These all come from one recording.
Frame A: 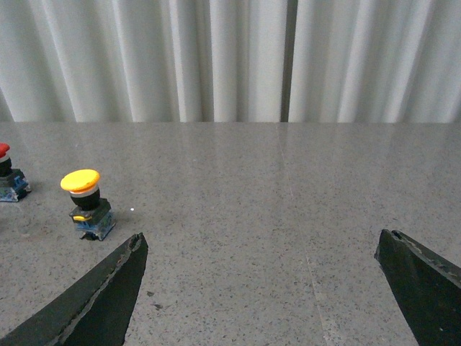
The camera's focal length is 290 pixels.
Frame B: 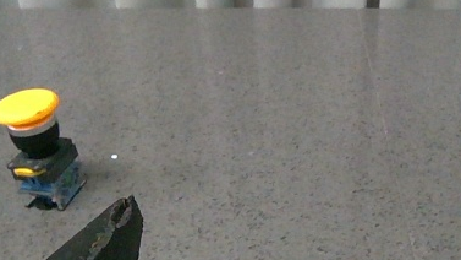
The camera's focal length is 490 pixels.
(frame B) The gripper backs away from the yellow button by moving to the right.
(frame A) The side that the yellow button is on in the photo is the left.
